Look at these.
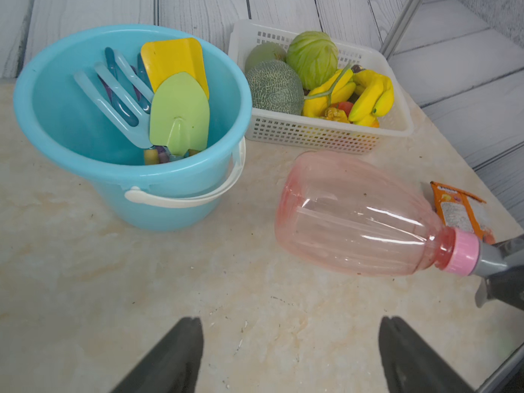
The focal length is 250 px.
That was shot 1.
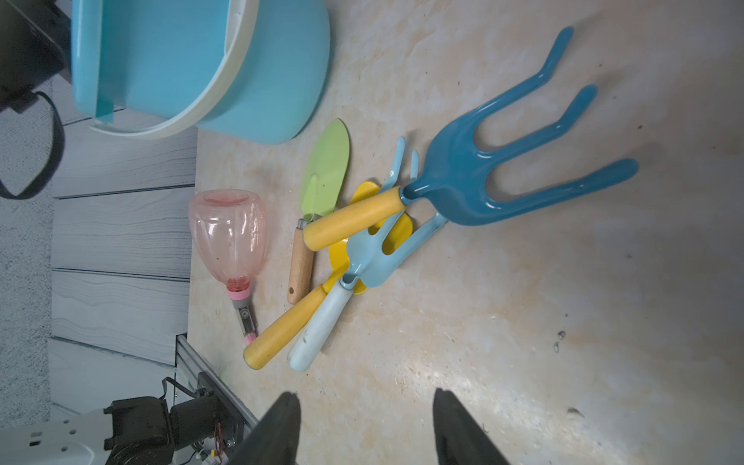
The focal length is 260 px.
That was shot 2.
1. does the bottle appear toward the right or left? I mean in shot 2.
Left
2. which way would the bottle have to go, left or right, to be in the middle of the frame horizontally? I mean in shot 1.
Left
